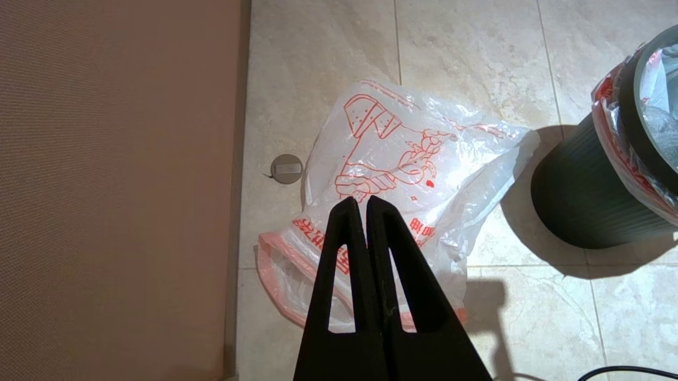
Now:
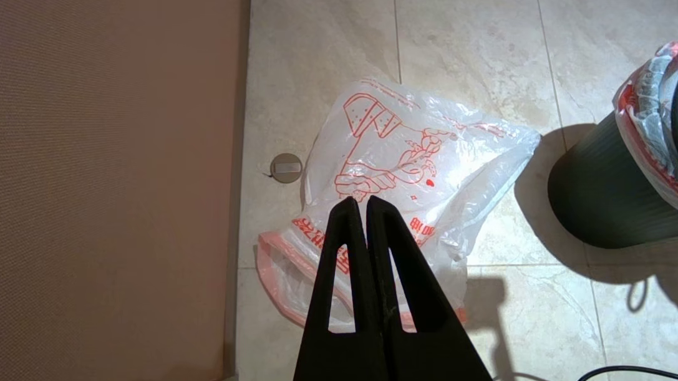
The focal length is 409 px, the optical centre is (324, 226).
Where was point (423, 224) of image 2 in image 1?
[423, 225]
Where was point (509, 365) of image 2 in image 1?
[509, 366]
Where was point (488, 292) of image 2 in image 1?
[487, 293]
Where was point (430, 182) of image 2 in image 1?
[430, 183]
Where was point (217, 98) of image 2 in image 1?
[218, 99]
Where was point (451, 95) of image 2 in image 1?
[451, 96]
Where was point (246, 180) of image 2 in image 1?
[247, 181]
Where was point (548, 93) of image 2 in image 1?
[548, 94]
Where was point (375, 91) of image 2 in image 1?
[375, 92]
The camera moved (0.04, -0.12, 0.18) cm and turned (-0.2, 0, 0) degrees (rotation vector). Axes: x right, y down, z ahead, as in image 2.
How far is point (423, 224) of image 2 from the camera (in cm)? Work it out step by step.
Match in image 1: (423, 225)
Lens distortion: small
With the camera's turn undone = (423, 225) rotated by (0.2, 0, 0) degrees = (423, 224)
Shift in x = 423 - 423 = 0 px, too small to triangulate
Depth by eye ≈ 69.3 cm
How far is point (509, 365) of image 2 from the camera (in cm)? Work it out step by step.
Match in image 1: (509, 366)
Lens distortion: small
With the camera's turn undone = (509, 366) rotated by (0.2, 0, 0) degrees = (509, 364)
Shift in y = 364 - 365 = -1 px, too small to triangulate
Depth by eye ≈ 65.2 cm
